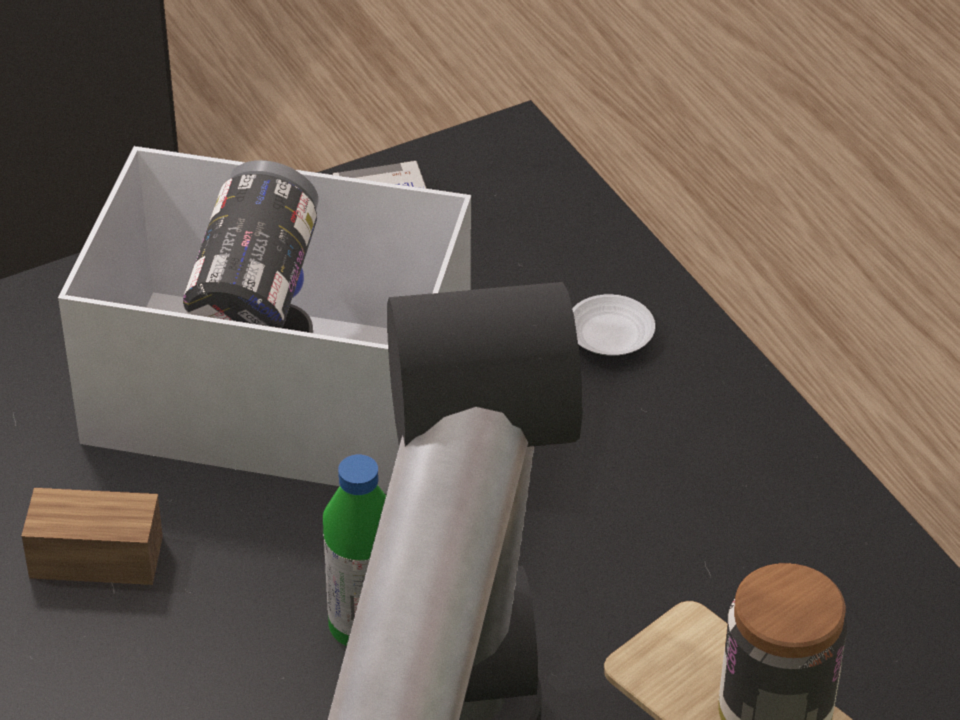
Depth of pixel [173, 339] from the viewer? In centimeters, please.
204

Is the block at [92, 536] nearer the camera than the jar at [783, 646] is?
No

Has the bowl at [612, 324] got more than 120 cm of space between it and the camera?
Yes

